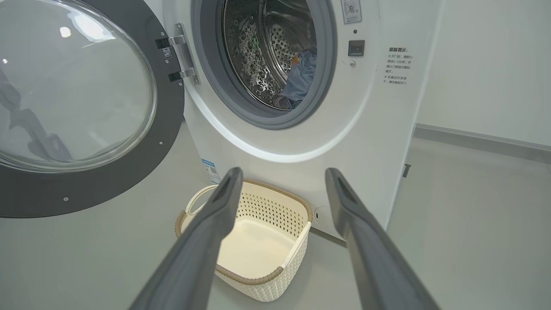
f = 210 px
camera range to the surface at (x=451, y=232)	53.3 cm
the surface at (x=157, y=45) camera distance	41.0 cm
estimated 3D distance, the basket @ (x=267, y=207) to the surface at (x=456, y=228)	49.7 cm
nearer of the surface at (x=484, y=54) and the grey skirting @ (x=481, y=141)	the surface at (x=484, y=54)
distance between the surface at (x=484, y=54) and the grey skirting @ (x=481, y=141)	32.6 cm
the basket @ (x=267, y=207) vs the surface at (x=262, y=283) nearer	the surface at (x=262, y=283)
